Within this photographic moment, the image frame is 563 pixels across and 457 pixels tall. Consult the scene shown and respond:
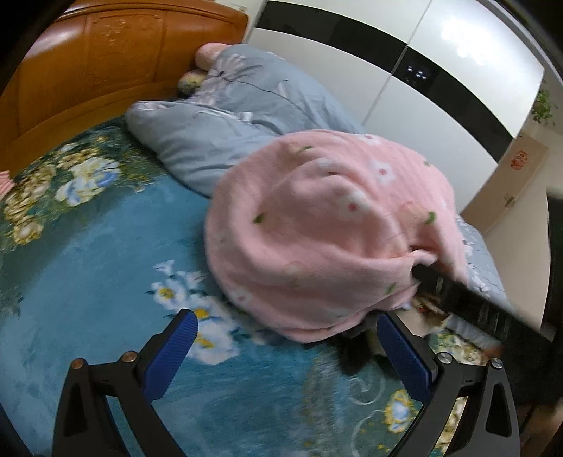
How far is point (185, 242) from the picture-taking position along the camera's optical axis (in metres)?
0.35

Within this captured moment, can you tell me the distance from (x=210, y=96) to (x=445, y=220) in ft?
2.52

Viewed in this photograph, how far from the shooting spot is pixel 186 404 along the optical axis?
0.20 meters

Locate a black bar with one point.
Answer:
[475,306]

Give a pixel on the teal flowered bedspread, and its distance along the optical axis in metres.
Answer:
(106, 264), 0.264 metres

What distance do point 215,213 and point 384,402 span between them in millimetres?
407

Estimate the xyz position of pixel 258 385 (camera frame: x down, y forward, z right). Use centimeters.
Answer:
(18.5, 24.5, -3.5)

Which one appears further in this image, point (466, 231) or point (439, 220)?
point (466, 231)

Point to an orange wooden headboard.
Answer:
[106,63]

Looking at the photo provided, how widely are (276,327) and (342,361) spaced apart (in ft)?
0.44

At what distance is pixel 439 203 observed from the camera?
200mm

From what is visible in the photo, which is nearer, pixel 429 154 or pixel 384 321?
pixel 384 321

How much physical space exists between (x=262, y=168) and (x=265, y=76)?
585mm

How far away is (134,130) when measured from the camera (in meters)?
0.44

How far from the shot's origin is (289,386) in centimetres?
25.5

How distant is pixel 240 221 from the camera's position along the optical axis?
0.26m

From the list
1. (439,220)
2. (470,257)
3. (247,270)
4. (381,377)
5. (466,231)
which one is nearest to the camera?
(439,220)

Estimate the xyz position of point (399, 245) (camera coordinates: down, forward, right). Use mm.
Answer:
(-1, 190, 112)

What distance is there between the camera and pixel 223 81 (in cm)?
60.8

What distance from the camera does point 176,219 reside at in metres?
0.37
